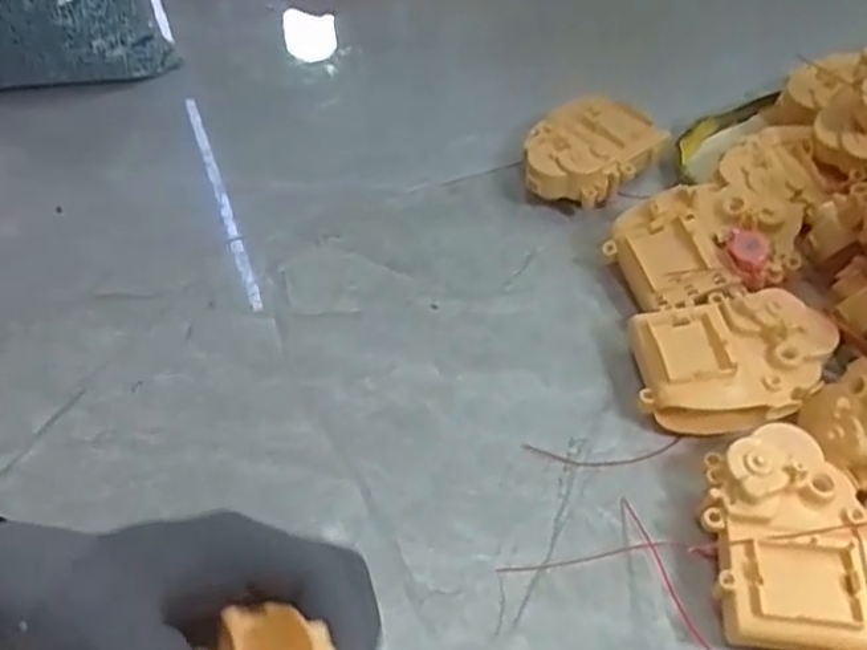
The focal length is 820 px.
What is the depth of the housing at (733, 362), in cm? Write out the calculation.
Endpoints: (640, 378), (839, 341)
Actual size ≈ 10.4 cm
Size in the image = √((839 - 640)² + (378 - 341)²) = 202 px
Distance from the camera = focal length · actual size / size in the image = 820 · 10.4 / 202 = 42.2 cm
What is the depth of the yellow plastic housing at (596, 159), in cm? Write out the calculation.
Endpoints: (525, 139), (668, 139)
Actual size ≈ 9.3 cm
Size in the image = 668 - 525 = 143 px
Distance from the camera = focal length · actual size / size in the image = 820 · 9.3 / 143 = 53.3 cm
